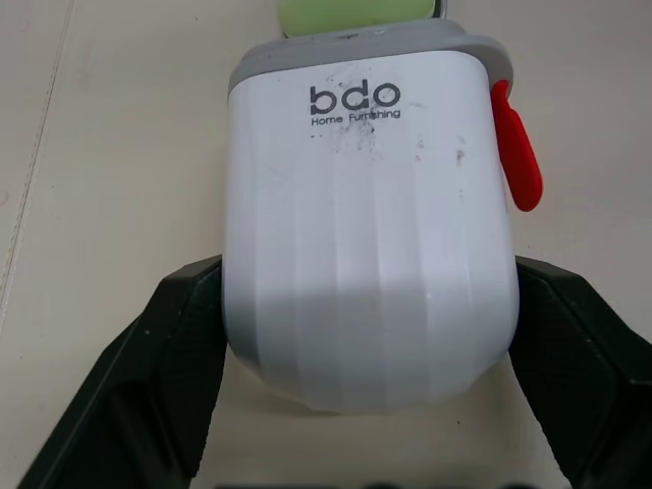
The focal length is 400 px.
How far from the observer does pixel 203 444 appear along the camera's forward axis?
7.4cm

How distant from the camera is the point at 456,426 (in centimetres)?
8.1

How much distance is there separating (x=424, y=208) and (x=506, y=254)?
18 millimetres

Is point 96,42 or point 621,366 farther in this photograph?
point 96,42

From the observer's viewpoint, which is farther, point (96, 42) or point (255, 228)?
point (96, 42)

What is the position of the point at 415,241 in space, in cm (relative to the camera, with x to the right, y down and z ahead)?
(1.6, 0.0, 7.2)

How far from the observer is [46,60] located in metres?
0.167

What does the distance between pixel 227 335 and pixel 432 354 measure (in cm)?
3.9

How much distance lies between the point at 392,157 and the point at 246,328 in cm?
4.3

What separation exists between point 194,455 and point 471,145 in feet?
0.256

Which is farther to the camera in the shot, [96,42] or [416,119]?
[96,42]

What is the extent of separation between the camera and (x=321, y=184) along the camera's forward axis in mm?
78

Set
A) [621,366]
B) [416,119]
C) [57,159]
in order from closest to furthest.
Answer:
[621,366], [416,119], [57,159]

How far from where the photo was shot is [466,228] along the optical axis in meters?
0.073

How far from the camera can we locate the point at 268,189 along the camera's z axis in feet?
0.262

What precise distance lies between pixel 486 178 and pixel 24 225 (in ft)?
0.499

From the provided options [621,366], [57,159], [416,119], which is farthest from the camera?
[57,159]

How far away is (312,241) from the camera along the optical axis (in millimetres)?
74

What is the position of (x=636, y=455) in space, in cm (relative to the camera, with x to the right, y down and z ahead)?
(4.5, 3.1, 5.8)

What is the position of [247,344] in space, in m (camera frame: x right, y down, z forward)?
(-0.015, 0.019, 0.075)

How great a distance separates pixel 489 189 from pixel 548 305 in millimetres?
24

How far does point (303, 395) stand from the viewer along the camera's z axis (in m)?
0.076

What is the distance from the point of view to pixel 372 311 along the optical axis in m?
0.070
